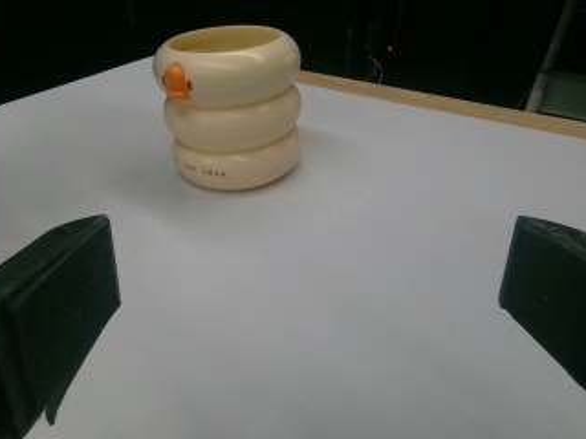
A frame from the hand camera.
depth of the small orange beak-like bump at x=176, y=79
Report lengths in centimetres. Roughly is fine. Maybe 24 cm.
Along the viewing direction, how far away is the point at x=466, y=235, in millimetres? Depth: 251 mm.
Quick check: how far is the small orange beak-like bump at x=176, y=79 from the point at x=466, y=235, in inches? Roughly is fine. I'd say 8 in.
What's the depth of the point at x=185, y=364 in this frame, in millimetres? 181 mm from the camera.
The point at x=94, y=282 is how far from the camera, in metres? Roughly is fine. Maybe 0.08 m.
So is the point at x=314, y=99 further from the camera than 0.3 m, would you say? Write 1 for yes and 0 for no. 1
